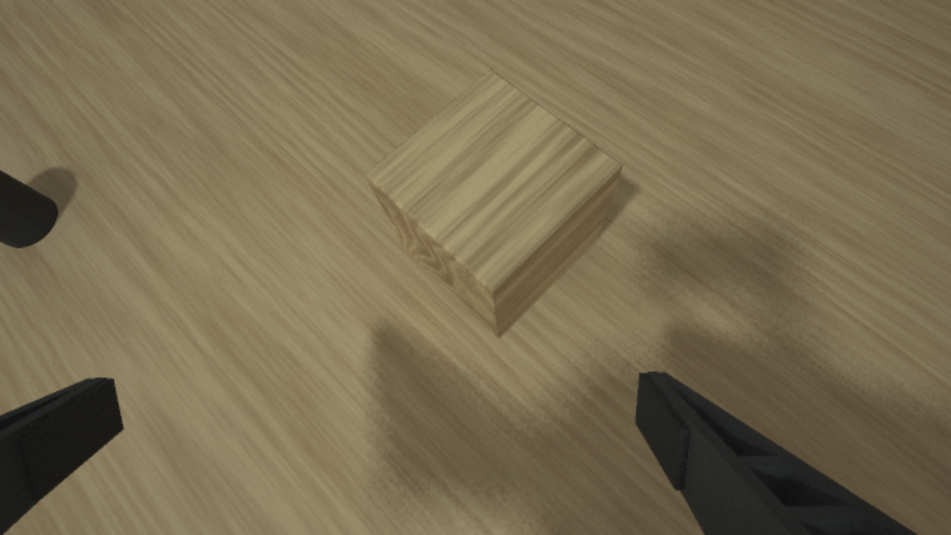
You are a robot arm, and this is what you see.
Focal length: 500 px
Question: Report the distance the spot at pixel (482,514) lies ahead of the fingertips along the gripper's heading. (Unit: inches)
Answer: about 2.1 in

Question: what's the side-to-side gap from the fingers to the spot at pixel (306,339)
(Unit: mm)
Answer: left 45 mm

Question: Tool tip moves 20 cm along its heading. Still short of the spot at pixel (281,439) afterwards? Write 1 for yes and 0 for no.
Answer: 0

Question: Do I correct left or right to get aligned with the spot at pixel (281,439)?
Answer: left

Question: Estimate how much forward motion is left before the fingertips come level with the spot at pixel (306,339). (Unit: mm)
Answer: about 94 mm

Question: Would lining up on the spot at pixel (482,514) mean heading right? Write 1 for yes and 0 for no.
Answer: 1

